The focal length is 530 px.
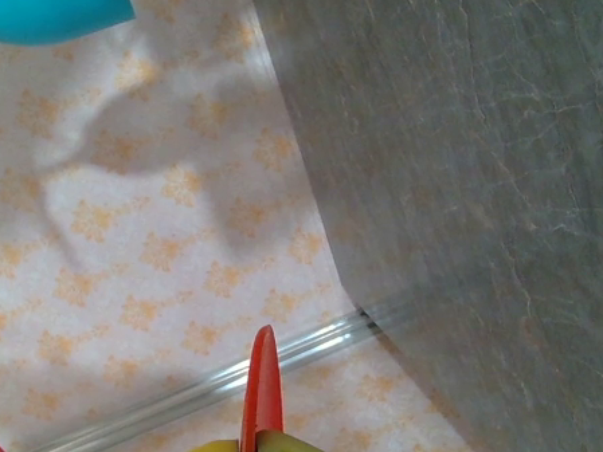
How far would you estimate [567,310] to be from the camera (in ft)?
0.906

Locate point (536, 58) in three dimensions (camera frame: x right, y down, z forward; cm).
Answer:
(9.6, -6.8, 23.2)

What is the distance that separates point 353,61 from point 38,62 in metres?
0.384

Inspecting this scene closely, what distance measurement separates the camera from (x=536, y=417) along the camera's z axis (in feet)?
1.154

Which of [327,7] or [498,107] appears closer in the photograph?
[498,107]

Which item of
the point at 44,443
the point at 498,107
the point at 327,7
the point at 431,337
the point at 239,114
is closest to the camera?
the point at 498,107

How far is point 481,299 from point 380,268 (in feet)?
0.663

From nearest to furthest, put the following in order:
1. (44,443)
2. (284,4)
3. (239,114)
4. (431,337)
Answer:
(431,337) < (284,4) < (239,114) < (44,443)

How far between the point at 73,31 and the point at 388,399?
53.6cm

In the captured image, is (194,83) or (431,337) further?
(194,83)

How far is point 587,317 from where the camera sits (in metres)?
0.263

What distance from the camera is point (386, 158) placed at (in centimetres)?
42.9

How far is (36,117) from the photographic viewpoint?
60.1 centimetres

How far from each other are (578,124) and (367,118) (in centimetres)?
22.2

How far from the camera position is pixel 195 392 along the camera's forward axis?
742mm

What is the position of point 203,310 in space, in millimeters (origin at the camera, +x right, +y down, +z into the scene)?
(-139, 120, 731)

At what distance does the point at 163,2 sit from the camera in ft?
1.992

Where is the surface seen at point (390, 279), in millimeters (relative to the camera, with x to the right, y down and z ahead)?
(89, 55, 545)

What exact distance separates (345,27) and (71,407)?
0.626 meters

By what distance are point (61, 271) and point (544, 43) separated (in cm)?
60.9

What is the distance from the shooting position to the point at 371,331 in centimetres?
77.8

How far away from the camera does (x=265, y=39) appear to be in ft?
2.109

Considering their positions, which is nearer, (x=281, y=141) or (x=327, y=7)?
(x=327, y=7)
